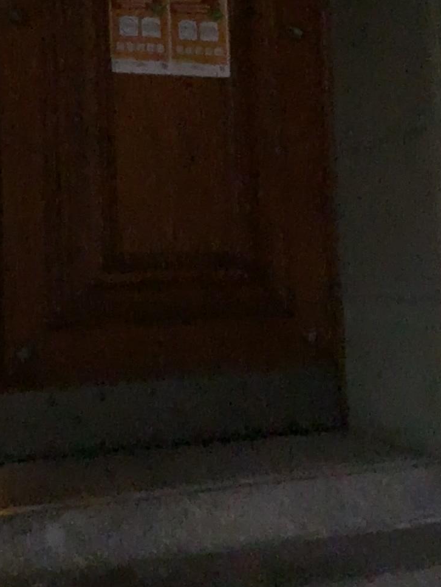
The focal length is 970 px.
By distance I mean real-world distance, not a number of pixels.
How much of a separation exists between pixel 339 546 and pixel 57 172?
143 cm

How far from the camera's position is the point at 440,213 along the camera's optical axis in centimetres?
281

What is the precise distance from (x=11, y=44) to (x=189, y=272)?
94 centimetres

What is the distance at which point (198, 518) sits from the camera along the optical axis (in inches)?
99.0

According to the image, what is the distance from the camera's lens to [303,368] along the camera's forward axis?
3.38 metres

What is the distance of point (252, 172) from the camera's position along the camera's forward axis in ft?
10.9

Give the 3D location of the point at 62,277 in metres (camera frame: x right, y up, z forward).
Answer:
(-0.50, 0.05, 3.07)

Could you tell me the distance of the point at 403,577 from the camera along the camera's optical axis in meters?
2.41

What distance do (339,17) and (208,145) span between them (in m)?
0.62

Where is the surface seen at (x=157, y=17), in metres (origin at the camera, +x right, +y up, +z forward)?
(-0.21, 0.93, 3.19)

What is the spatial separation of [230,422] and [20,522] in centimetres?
98

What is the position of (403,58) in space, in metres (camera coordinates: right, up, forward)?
(0.57, 0.73, 2.95)

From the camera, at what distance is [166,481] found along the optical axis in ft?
8.58

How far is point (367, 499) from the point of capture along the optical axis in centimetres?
265

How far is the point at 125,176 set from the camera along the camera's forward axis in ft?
10.4

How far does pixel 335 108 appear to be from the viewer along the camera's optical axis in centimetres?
333
